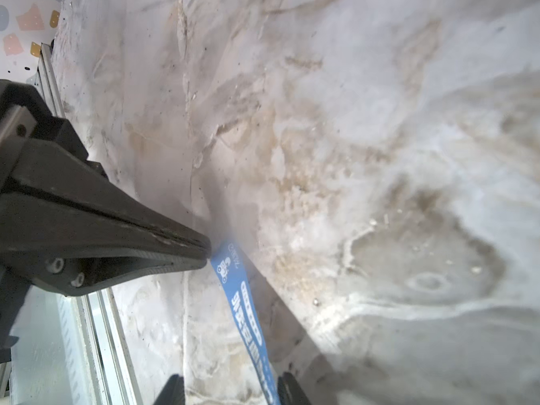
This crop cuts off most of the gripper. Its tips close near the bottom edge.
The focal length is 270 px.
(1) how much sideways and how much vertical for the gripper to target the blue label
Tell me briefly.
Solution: Go 0.003 meters to the left and 0.021 meters up.
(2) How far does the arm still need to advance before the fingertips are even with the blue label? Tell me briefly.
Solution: 0.047 meters more.
